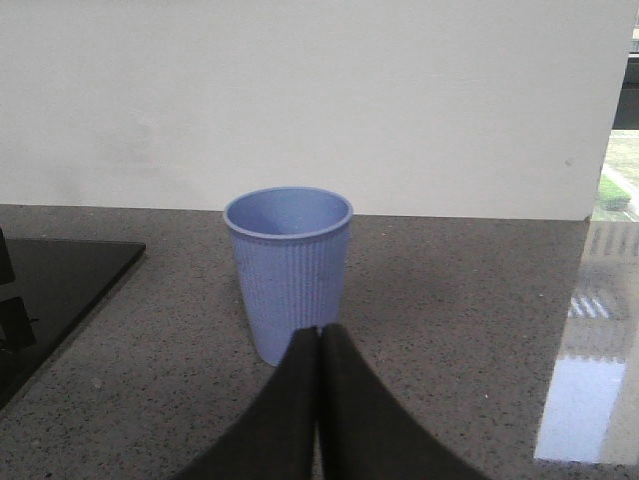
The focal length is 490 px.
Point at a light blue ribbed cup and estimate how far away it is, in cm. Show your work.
Pixel: (283, 294)
Endpoints: (240, 284), (344, 259)
Size in pixels = √((344 − 240)² + (284 − 259)²) = 107 px
Actual size ≈ 6.7 cm
Depth = focal length × actual size / size in pixels = 490 × 6.7 / 107 = 30.7 cm
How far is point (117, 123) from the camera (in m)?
0.550
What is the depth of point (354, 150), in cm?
53.4
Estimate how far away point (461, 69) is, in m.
0.483
